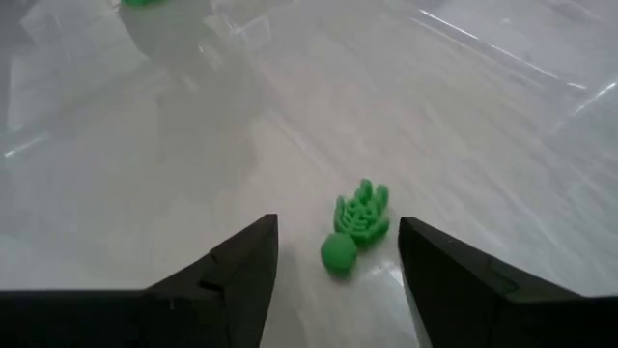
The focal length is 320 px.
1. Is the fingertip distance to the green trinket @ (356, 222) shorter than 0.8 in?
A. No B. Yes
B.
